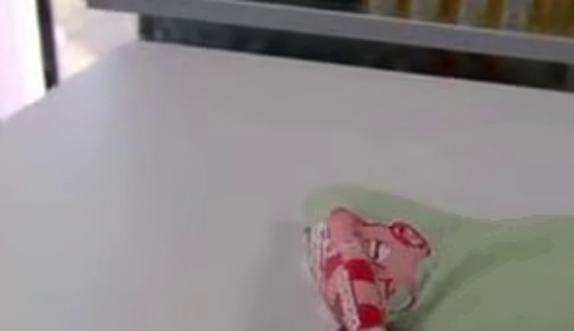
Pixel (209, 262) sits 27.7 centimeters from the camera.
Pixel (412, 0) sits 103.7 centimeters from the camera.
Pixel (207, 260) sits 27.8 centimeters from the camera.
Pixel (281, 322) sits 24.5 centimeters from the camera.
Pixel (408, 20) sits 104.0 centimeters from the camera.
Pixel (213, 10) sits 107.0 centimeters from the camera.
